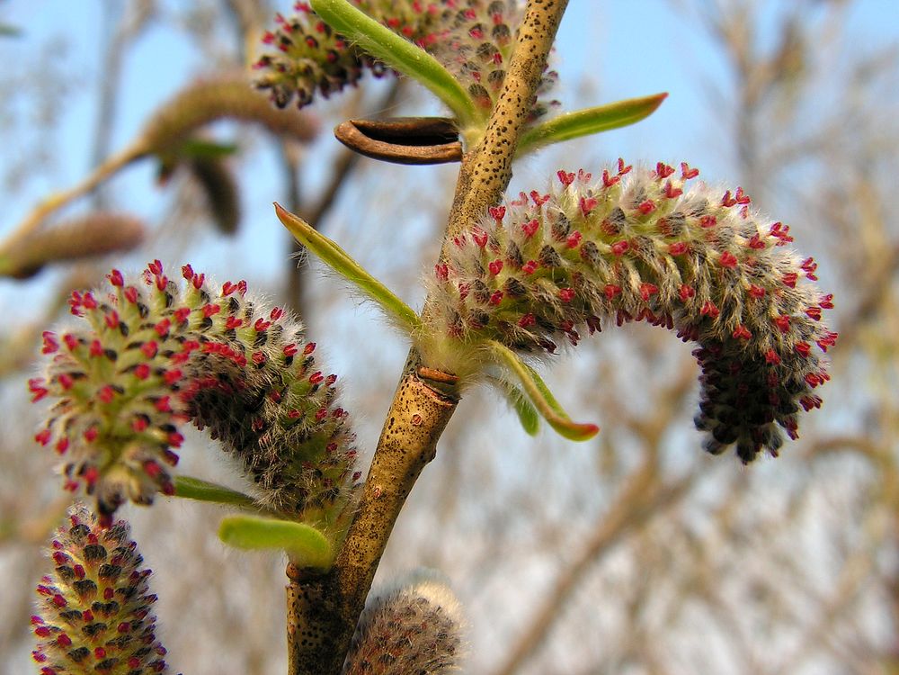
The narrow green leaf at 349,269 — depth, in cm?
about 9.7 centimeters
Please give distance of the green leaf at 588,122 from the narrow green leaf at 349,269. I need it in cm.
about 2.5 centimeters
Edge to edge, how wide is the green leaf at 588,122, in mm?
about 2 millimeters
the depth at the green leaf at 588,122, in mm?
about 107 millimeters
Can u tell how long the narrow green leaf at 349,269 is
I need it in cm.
about 1.3 centimeters
